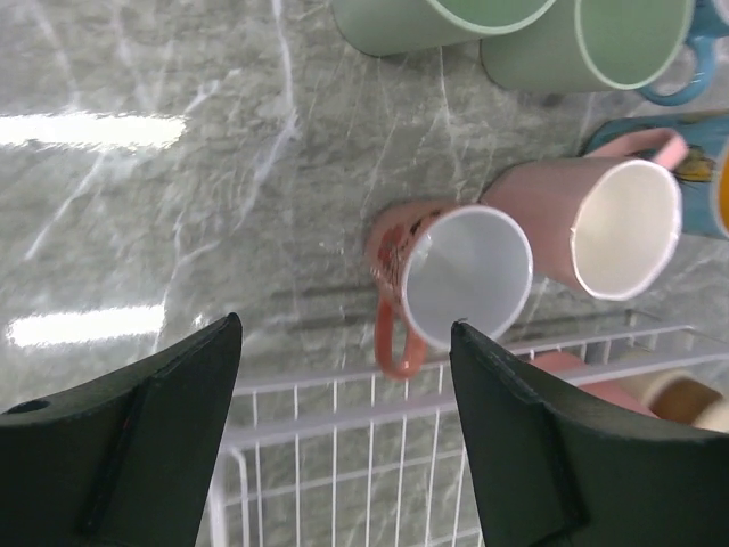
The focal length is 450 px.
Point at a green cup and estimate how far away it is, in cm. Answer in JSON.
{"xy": [631, 54], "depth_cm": 25.8}
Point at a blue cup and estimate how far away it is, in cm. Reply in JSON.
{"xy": [710, 25], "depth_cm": 26.4}
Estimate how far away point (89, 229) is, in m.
0.267
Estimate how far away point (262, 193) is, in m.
0.294
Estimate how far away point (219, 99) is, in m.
0.271
